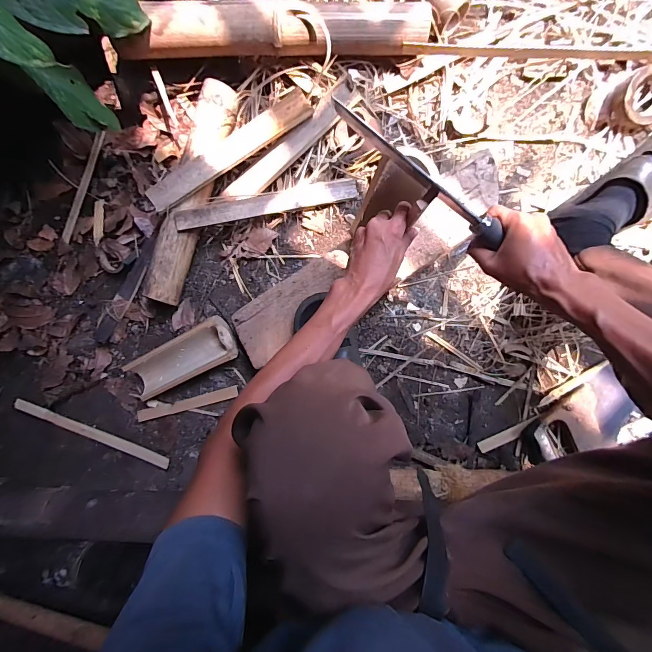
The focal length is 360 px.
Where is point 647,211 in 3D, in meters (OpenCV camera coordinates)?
(0.491, -0.175, 0.550)

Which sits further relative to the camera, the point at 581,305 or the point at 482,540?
the point at 482,540

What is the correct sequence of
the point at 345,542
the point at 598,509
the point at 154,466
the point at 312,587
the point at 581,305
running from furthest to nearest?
the point at 154,466 → the point at 598,509 → the point at 581,305 → the point at 312,587 → the point at 345,542

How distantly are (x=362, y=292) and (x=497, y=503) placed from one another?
0.298 m

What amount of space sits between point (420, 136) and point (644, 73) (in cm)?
35.6

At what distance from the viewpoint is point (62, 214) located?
84.3 cm

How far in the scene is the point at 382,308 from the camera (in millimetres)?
700

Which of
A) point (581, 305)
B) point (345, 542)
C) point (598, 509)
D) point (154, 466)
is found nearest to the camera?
point (345, 542)

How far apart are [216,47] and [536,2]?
0.587 metres

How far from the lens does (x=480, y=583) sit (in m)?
0.391

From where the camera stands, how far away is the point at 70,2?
540 millimetres

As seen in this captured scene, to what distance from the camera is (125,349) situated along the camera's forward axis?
2.635 ft

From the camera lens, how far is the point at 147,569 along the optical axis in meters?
0.280

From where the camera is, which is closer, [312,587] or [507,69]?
[312,587]

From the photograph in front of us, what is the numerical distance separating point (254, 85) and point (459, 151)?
427 mm

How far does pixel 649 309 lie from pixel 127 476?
0.930 m

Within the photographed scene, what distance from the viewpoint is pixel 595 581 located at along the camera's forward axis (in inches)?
14.70

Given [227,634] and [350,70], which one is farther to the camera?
[350,70]

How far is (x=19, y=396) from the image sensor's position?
0.850m

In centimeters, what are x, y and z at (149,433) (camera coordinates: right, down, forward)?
(-37.9, 23.0, 77.2)

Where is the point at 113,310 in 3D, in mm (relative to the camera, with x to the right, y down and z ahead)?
(-453, -33, 767)

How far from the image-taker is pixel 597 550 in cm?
38.1

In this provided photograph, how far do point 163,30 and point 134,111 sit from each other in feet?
0.617
